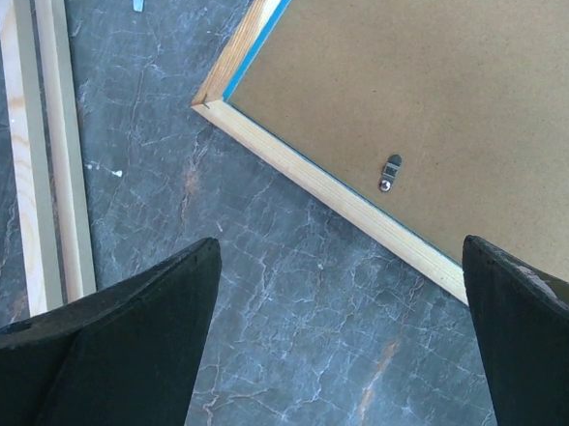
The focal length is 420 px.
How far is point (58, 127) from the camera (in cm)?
27.6
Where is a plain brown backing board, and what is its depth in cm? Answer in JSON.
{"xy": [545, 77], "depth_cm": 23.5}
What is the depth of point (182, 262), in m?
0.116
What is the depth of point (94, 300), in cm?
9.0
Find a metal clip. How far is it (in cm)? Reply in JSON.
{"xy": [394, 162], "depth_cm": 25.0}
